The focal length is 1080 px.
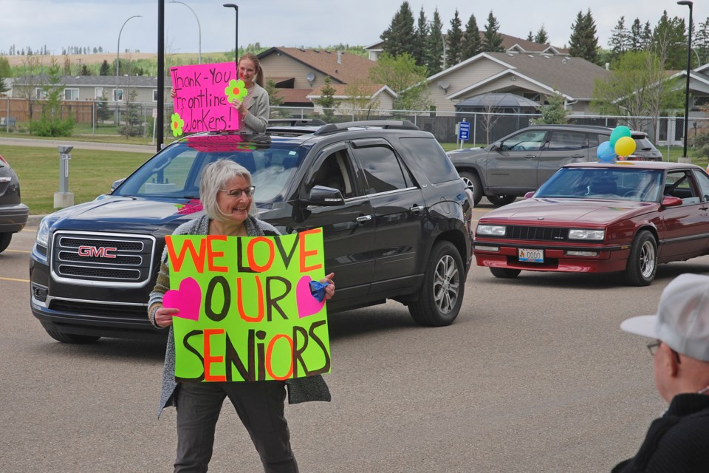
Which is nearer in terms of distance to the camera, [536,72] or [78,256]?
[78,256]

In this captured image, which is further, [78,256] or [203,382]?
[78,256]

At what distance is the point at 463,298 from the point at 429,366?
3389 millimetres

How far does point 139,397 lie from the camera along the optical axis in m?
7.09

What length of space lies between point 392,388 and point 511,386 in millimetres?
841

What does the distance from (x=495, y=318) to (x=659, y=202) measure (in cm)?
402

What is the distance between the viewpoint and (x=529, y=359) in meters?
8.55

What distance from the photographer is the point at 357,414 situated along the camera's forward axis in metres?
6.75

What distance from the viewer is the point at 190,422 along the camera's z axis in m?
4.36

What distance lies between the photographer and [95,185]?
89.1 ft

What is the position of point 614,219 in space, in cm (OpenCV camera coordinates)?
(305, -19, 1266)

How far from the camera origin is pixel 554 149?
2453cm

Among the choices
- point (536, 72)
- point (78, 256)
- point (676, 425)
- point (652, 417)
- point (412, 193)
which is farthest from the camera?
point (536, 72)

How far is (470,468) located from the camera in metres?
5.62

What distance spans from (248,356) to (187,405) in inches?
12.5

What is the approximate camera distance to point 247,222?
4.62 metres

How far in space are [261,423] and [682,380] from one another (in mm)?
2282

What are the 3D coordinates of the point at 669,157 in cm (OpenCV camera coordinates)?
(1213, -303, 4156)

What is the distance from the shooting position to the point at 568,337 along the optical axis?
31.3ft

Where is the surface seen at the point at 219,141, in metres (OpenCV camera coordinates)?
(-1.15, -0.81, 9.23)

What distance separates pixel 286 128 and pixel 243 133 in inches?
17.0

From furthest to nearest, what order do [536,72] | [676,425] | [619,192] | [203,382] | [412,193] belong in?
[536,72], [619,192], [412,193], [203,382], [676,425]

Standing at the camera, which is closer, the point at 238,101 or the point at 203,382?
the point at 203,382
